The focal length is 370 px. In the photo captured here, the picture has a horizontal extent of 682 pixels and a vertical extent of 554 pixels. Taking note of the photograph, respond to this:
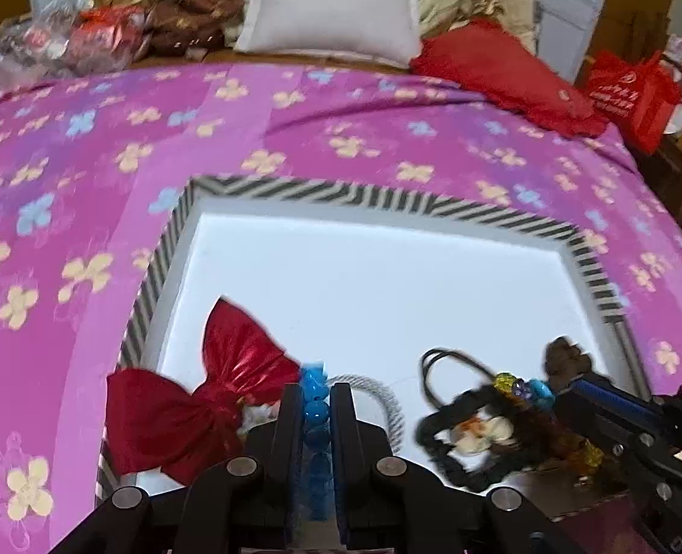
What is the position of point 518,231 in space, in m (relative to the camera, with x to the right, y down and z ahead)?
(0.151, -0.040, 0.289)

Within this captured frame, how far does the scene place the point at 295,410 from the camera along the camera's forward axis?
0.334 feet

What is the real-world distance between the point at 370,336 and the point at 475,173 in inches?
9.98

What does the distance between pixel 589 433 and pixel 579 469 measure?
0.214 feet

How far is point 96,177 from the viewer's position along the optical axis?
0.881 feet

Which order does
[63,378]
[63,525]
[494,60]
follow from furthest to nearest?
[494,60], [63,378], [63,525]

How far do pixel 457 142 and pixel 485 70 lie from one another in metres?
0.307

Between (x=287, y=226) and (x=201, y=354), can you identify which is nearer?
(x=201, y=354)

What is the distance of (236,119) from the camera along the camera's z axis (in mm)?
360

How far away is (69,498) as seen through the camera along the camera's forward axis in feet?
0.411

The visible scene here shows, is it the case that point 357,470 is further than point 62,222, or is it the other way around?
point 62,222

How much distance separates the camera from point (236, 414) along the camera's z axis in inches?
6.41

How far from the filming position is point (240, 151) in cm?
33.0

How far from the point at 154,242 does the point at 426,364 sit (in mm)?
204

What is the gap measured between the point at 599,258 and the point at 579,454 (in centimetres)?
25.7

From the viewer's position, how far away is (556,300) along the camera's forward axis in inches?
10.58

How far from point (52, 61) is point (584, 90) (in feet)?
4.976

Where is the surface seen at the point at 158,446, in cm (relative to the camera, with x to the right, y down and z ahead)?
(-7.6, 7.1, 13.1)

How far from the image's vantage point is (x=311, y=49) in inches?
26.50

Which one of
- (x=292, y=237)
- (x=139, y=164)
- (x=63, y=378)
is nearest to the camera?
(x=63, y=378)

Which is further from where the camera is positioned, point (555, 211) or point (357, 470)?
point (555, 211)

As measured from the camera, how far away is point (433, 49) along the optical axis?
673mm

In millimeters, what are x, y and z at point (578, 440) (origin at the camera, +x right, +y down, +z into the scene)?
(128, 84, 154)
